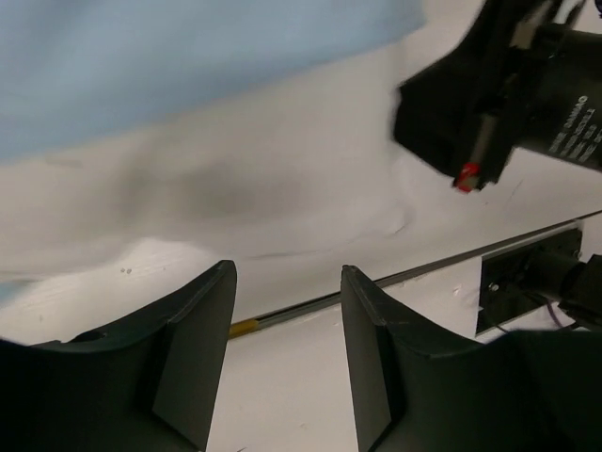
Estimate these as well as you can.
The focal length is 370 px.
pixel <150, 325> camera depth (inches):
3.2
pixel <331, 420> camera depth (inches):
18.3
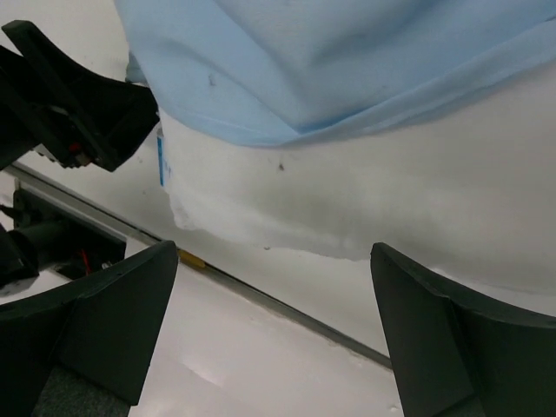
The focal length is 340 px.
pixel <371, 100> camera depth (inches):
5.0
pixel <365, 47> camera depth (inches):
4.7
